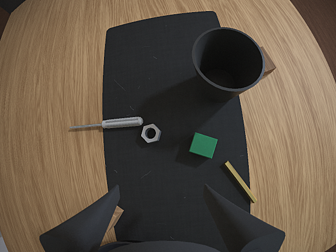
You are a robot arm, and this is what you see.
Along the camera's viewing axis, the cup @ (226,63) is 24 centimetres out.
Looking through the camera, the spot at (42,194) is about 28 centimetres away.
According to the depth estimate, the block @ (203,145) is 23 centimetres from the camera.
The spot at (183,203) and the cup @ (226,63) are 23 centimetres apart.
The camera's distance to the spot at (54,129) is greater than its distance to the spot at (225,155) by 5 centimetres.
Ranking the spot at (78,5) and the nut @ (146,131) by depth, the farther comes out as the spot at (78,5).
